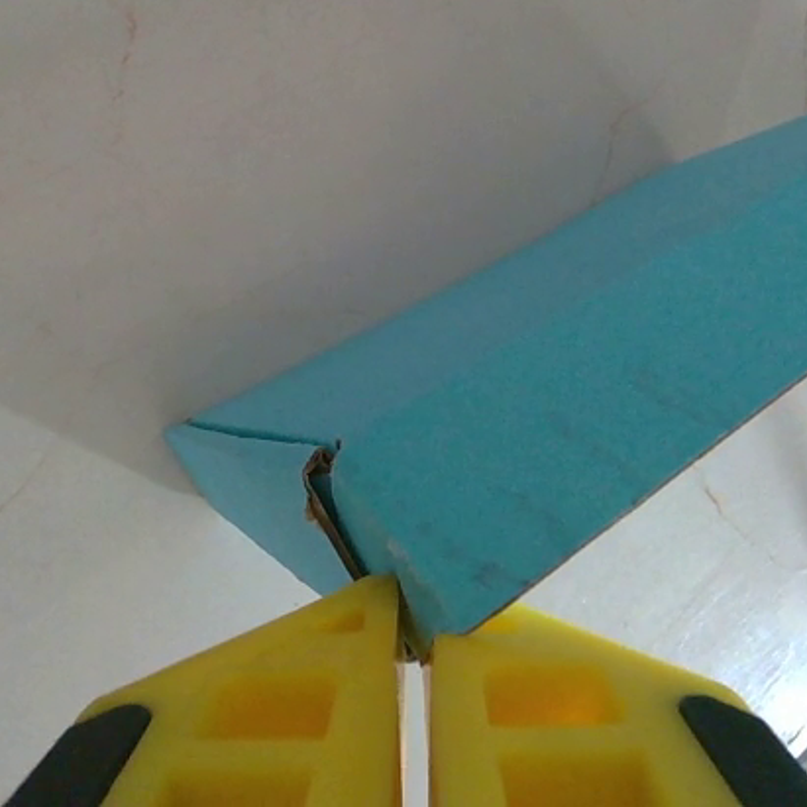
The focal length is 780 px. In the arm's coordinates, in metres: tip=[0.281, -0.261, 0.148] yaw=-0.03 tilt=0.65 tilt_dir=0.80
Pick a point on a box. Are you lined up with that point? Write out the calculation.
Box: pixel (597, 376)
Going straight down, the gripper lands at: (296, 542)
Error right in the picture ≈ 0.022 m
Error up in the picture ≈ 0.030 m
Picture right, in the arm's axes = (cos(yaw), sin(yaw)) = (cos(-0.03), sin(-0.03)) = (1.000, -0.030)
Picture up, in the arm's axes = (-sin(yaw), cos(yaw)) = (0.030, 1.000)
Move = error right × picture right + error up × picture up = 0.022 × (1.000, -0.030) + 0.030 × (0.030, 1.000) = (0.023, 0.029) m
Target = tip + move = (0.281, -0.261) + (0.023, 0.029) = (0.304, -0.232) m
Length of the move = √(0.023² + 0.029²) = 0.037 m
Lined up (within 0.02 m)? 0.037 ≥ 0.02, so no
